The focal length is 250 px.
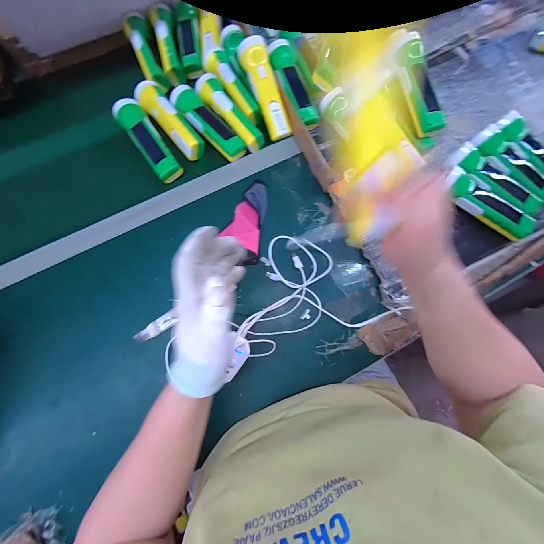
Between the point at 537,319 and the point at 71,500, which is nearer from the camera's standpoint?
the point at 71,500

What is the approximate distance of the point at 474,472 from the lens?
0.182 meters

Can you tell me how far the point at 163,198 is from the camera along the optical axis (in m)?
0.459

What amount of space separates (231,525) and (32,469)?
377mm

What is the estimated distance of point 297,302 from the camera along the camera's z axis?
1.347 feet

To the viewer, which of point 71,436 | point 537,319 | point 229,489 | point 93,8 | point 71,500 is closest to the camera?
point 229,489

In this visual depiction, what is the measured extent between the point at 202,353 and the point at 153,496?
0.173 meters

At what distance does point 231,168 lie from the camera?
0.478 m

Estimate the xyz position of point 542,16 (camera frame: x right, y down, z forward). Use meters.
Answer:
(0.605, -0.570, 0.552)

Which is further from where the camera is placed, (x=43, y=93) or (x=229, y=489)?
(x=43, y=93)

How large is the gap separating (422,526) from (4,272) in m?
0.634

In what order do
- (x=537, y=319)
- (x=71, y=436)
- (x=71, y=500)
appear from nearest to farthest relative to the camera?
(x=71, y=500), (x=71, y=436), (x=537, y=319)

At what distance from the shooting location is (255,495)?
8.65 inches

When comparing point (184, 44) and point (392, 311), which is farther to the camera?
point (184, 44)

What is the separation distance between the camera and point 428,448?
0.210 metres

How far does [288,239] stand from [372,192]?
242mm

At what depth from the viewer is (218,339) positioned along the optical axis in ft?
0.686

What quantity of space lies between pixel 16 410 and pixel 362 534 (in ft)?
1.683

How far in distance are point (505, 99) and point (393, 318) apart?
0.526 metres

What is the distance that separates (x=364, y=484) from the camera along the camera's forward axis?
0.206 metres

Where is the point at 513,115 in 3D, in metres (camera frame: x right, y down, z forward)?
(0.433, -0.281, 0.442)

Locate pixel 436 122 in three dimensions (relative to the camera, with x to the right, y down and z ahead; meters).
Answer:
(0.283, -0.257, 0.423)

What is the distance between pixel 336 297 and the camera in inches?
16.60
